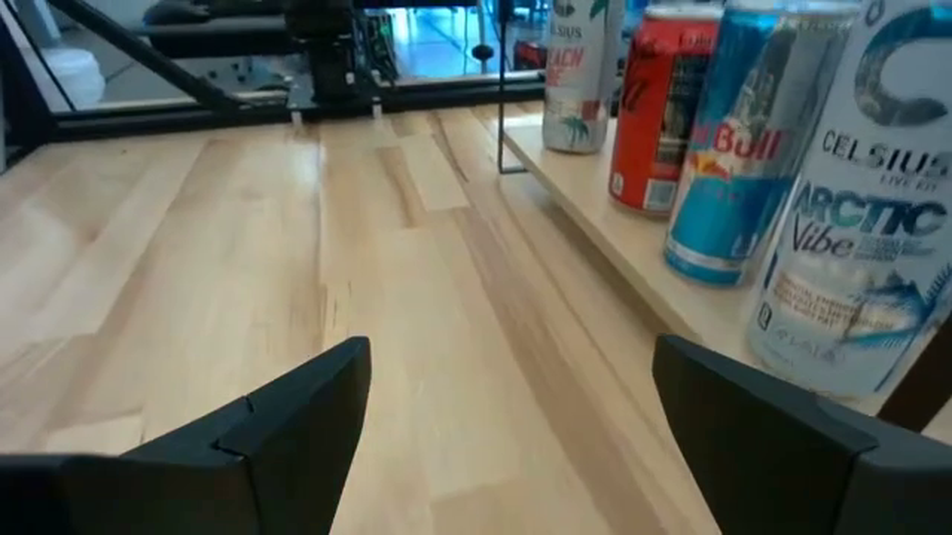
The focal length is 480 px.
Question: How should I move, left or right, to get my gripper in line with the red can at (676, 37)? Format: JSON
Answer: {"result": "right"}

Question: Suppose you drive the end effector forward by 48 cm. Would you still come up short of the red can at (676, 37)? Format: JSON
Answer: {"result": false}

